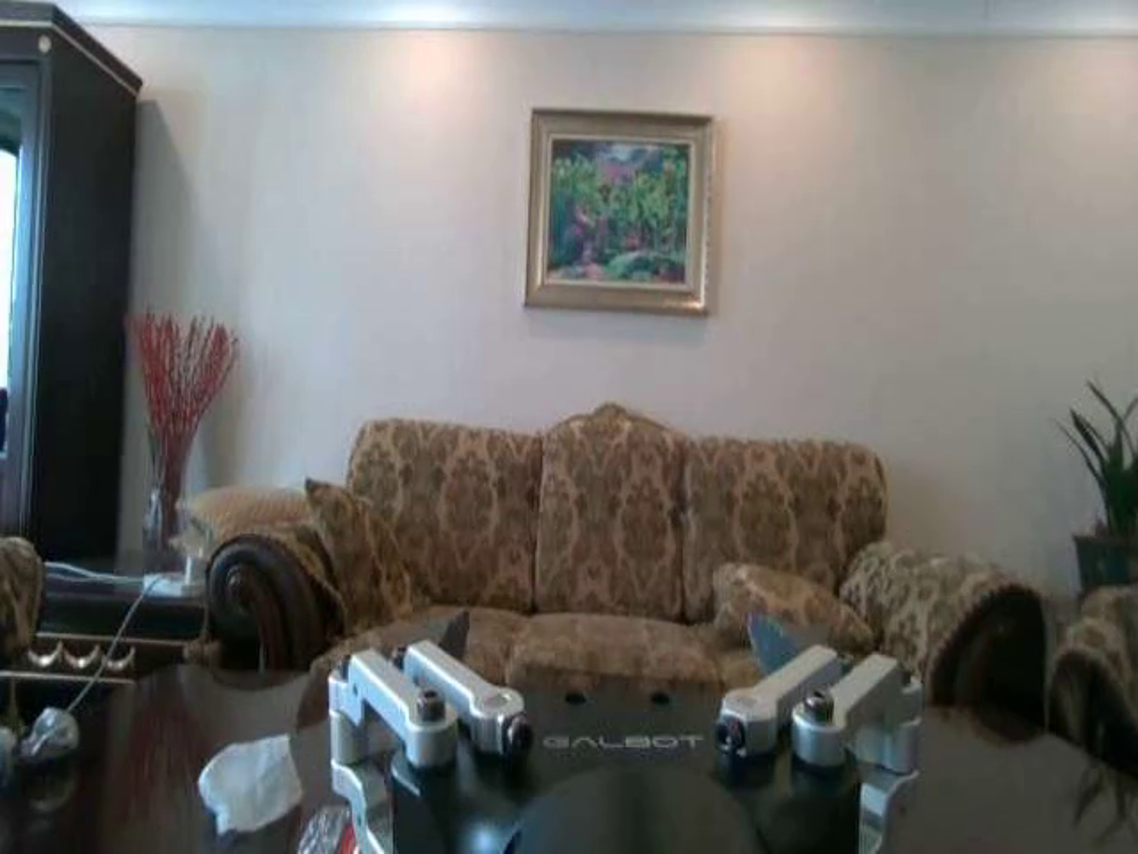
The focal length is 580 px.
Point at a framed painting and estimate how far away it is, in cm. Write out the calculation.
Position in the image: (621, 210)
Opposite edges: (529, 208), (712, 214)
Size in pixels = sqrt((712 - 529)**2 + (214 - 208)**2) = 183 px
Actual size ~ 78.5 cm
Distance = focal length * actual size / size in pixels = 580 * 78.5 / 183 = 248.8 cm
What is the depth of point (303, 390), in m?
2.518
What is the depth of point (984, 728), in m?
1.044
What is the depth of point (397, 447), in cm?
221.2
